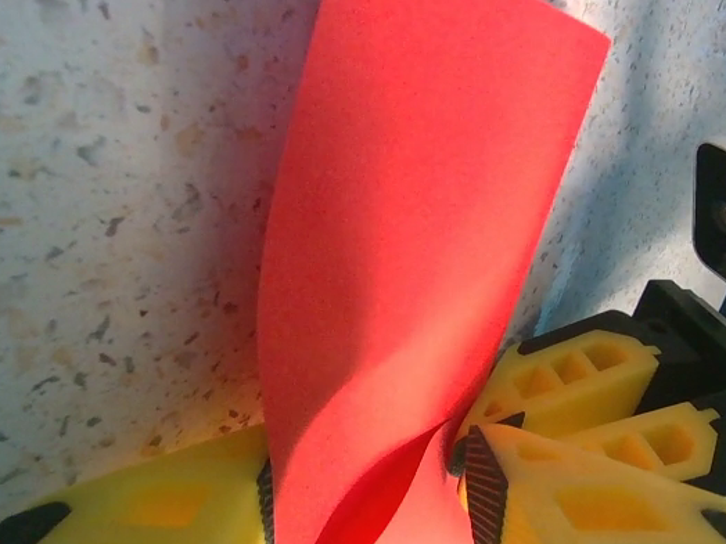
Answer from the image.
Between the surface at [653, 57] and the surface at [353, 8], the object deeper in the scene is the surface at [653, 57].
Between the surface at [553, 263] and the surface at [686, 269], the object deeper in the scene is the surface at [686, 269].
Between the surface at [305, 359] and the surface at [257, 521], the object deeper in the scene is the surface at [305, 359].
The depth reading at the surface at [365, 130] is 8cm.
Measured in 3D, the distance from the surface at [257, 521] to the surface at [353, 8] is 7cm.
